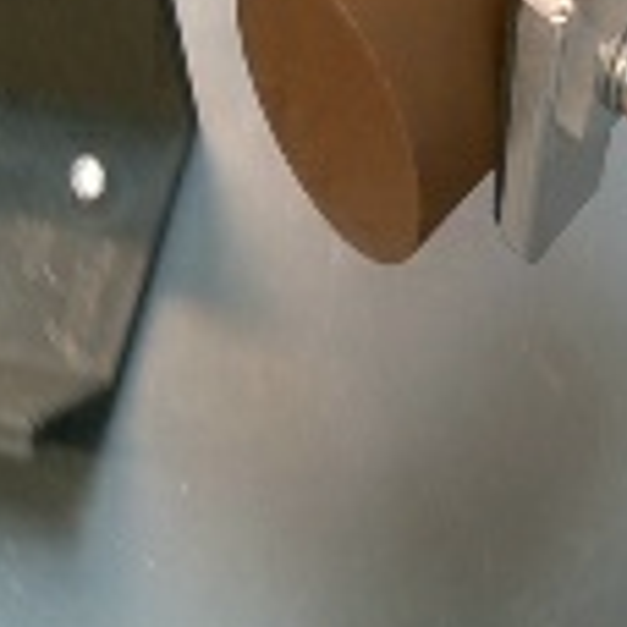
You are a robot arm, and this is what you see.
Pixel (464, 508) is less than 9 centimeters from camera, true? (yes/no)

No

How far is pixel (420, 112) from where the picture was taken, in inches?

I'd estimate 4.4 inches.

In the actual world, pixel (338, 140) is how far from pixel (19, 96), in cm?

~18.6 centimeters

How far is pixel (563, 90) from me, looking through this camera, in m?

Pixel (563, 90) sits about 0.106 meters away.

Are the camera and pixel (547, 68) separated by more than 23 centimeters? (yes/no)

No

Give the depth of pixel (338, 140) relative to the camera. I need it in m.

Depth: 0.125 meters.

